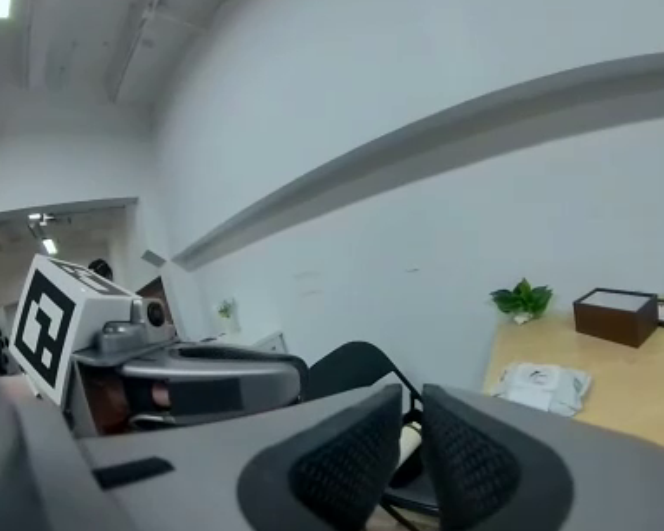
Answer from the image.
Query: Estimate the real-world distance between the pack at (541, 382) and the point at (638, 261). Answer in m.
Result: Around 0.610 metres, point to point.
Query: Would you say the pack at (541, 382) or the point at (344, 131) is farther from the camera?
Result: The more distant is the point at (344, 131).
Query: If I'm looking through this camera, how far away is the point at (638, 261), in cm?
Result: About 47.1 centimetres.
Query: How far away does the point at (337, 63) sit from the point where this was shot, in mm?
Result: 947 millimetres, roughly.
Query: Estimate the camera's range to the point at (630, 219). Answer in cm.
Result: It's roughly 47.5 centimetres from the lens.
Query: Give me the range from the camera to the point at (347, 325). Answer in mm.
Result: Approximately 1369 millimetres.
